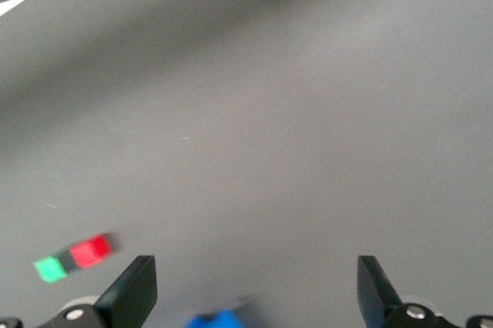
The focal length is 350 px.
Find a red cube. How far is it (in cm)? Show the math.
Pixel: (91, 252)
Opposite edges: (86, 240), (97, 263)
Apparent size = √((97 − 86)² + (263 − 240)²) = 25 px
True size ≈ 4.1 cm
Depth = focal length × true size / apparent size = 350 × 4.1 / 25 = 57.4 cm
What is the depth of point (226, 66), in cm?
53.2
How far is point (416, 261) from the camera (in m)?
0.566
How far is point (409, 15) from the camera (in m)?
0.509
